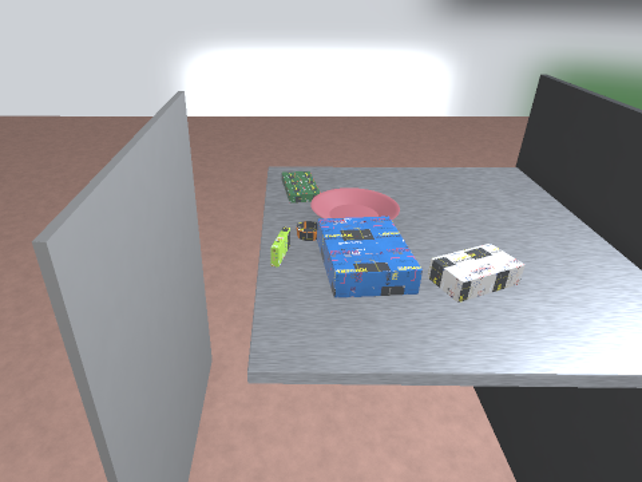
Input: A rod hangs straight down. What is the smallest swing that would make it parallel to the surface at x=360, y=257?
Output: 90°.
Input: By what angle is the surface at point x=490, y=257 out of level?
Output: 0°.
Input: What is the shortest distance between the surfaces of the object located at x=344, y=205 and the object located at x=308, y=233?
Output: 1 inch.
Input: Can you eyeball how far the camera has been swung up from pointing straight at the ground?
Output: 60°.
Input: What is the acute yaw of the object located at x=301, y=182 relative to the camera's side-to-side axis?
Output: 78°.
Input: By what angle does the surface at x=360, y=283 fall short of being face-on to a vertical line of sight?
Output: 90°.
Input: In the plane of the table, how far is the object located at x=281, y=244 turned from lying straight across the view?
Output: 78°.
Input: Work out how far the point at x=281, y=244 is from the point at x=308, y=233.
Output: 5 inches.
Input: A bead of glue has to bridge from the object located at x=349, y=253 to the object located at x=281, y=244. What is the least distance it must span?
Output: 3 inches.
